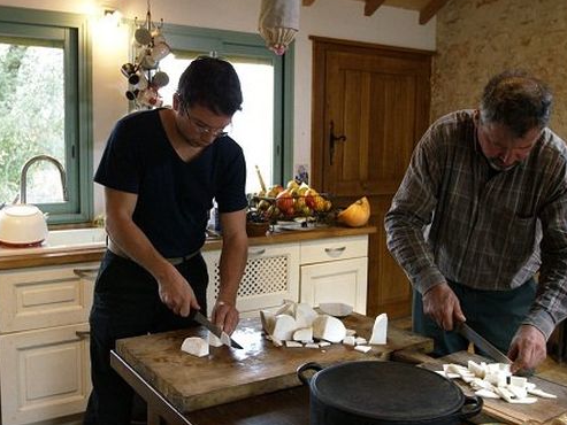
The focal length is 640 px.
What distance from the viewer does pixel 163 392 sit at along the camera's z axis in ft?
4.30

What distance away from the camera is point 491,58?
4397 mm

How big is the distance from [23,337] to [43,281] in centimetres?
23

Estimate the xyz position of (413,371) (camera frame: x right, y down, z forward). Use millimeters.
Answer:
(219, 269, 1088)

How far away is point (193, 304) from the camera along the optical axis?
1.62 meters

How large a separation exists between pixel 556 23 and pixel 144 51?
2.56 meters

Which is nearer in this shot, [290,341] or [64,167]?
[290,341]

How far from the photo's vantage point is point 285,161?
3.98m

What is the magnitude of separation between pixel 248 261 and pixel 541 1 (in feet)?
8.61

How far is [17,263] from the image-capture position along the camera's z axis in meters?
2.45

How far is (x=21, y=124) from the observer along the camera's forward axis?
312 centimetres

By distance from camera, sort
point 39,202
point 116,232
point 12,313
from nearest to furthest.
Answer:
point 116,232 → point 12,313 → point 39,202

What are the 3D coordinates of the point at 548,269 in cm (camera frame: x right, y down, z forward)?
(70, 15, 172)

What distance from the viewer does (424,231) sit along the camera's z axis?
1961mm

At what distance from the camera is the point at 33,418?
2606mm

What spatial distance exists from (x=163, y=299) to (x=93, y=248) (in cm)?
115

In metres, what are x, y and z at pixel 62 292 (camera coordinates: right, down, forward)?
(-0.91, 0.33, 2.59)

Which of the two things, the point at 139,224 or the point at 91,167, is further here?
the point at 91,167

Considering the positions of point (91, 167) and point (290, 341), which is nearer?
point (290, 341)

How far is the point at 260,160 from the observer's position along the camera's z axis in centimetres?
395

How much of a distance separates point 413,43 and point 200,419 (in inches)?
154

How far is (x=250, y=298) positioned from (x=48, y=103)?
1408 millimetres

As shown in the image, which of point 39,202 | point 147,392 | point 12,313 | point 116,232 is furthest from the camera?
point 39,202
